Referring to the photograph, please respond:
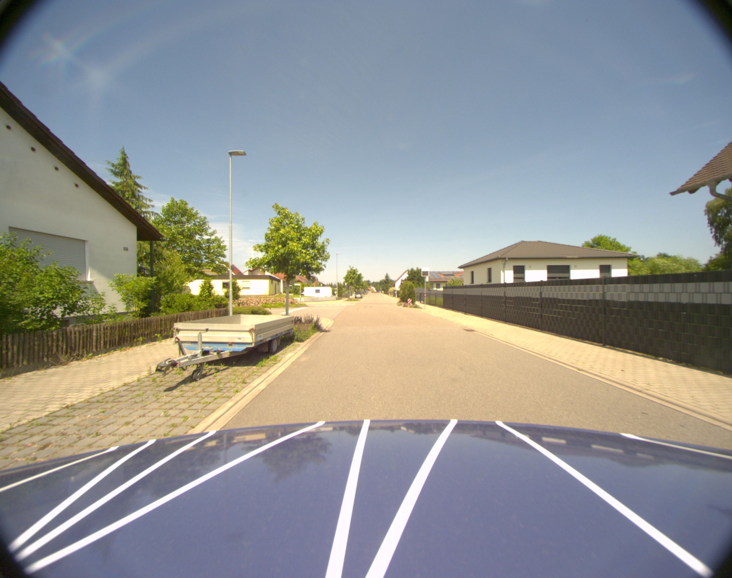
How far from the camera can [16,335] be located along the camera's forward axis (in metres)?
4.56

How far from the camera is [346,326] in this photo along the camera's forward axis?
12397mm

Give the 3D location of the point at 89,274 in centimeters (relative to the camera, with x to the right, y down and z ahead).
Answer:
(-923, -57, 852)

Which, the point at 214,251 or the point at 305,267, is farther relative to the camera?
the point at 214,251

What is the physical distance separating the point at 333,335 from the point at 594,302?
27.2 ft

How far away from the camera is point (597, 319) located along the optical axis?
6.97 meters

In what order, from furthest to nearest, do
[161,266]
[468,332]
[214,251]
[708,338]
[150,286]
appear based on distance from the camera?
1. [214,251]
2. [161,266]
3. [468,332]
4. [150,286]
5. [708,338]

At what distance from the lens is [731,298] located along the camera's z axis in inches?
174

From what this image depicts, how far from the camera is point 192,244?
78.1ft

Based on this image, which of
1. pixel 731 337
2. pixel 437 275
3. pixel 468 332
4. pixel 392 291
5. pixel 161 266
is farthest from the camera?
pixel 392 291

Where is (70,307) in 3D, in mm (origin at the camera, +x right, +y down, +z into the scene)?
(-6693, 348, 5787)

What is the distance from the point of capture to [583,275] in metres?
22.2

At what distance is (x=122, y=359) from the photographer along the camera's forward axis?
20.5ft

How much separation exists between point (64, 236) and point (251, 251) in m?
5.24

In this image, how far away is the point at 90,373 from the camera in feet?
17.3

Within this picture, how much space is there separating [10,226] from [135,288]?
2.88 m

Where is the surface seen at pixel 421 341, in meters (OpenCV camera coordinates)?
(1.82, 1.67, 8.73)

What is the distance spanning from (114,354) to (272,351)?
12.9ft

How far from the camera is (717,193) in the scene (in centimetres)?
660

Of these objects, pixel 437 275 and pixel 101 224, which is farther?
pixel 437 275

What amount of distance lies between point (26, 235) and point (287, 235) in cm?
685

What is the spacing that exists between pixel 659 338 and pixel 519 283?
725 inches

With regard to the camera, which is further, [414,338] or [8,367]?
[414,338]
